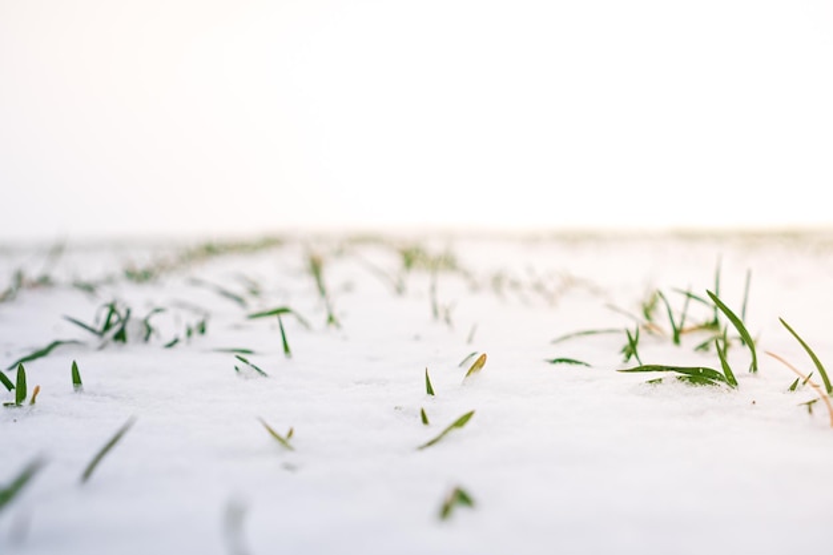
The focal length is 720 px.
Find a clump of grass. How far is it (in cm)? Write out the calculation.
Position in the image: (687, 374)
Edges: (618, 370), (735, 385)
Size in pixels = √((735 − 618)² + (385 − 370)²) = 118 px
True size ≈ 7.5 cm
Distance from the camera = focal length × true size ÷ size in pixels = 720 × 7.5 ÷ 118 = 45.8 cm
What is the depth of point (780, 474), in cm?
34.2
